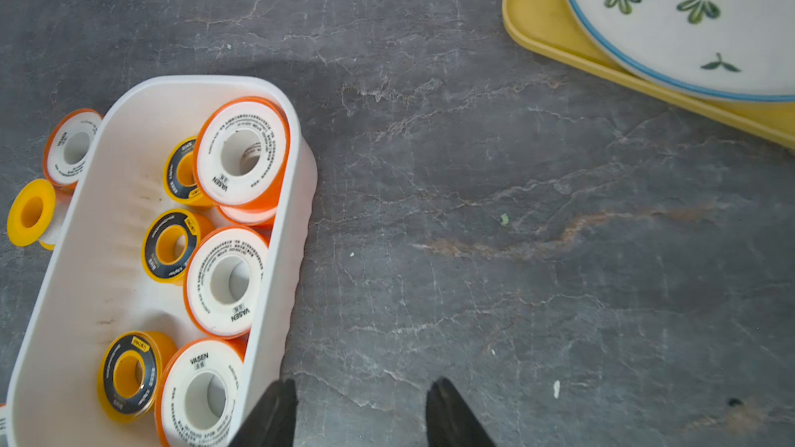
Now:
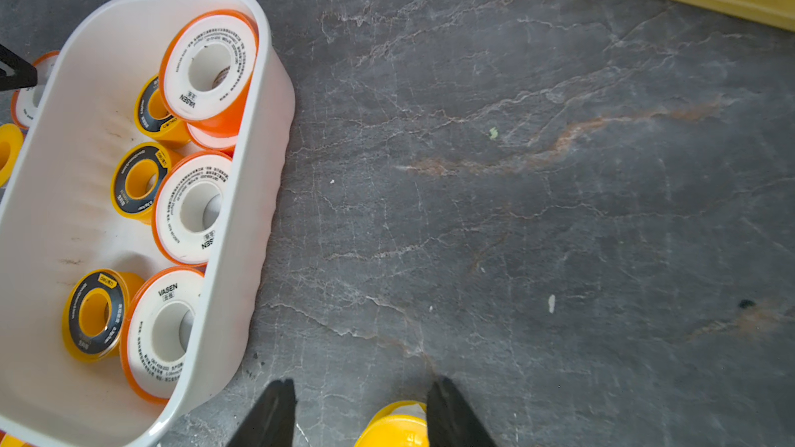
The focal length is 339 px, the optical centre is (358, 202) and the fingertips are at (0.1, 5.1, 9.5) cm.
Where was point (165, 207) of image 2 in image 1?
[196, 277]
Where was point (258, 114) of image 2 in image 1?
[290, 208]
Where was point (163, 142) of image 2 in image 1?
[191, 207]
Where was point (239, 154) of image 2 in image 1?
[274, 242]
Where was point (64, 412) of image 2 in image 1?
out of view
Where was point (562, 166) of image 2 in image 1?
[568, 256]
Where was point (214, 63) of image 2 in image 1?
[243, 143]
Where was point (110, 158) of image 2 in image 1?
[140, 220]
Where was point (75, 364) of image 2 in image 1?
[111, 423]
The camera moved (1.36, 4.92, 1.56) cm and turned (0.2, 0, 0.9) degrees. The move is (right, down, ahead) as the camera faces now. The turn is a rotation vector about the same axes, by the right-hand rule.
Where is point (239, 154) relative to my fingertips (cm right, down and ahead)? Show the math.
In image 1: (274, 242)
Lens distortion: small
Without the rotation = (274, 242) rotated by (-0.2, 0, -0.9) degrees = (275, 245)
Disparity in y = 245 − 154 = 91 px
Pixels from centre = 245 − 202 = 43 px
Depth = (focal length × move down − pixels from centre × move ahead) / disparity = (339 × 4.92 − 43 × 1.56) / 91 = (1667.88 − 67.08) / 91 = 1600.8 / 91 = 17.6 cm
Right of the camera = (x − centre x) × depth / focal length = (239 − 358) × 17.6 / 339 = -6.2 cm
Down from the camera = (y − centre y) × depth / focal length = (154 − 202) × 17.6 / 339 = -2.5 cm
Offset = (right, down, depth) − fingertips = (-6.2, -2.5, 17.6) − (0.1, 5.1, 9.5) = (-6.3, -7.6, 8.1) cm
If I closed now, would that point be between the fingertips? no
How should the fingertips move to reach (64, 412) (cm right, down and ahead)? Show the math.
In image 1: out of view, so can't triangulate
Depth ≈ 19.2 cm
Right of the camera ≈ -16.7 cm
Down from the camera ≈ 11.1 cm
Offset = (right, down, depth) − fingertips = (-16.7, 11.1, 19.2) − (0.1, 5.1, 9.5) = (-16.8, 6.0, 9.7) cm
If I closed now, would that point be between the fingertips? no
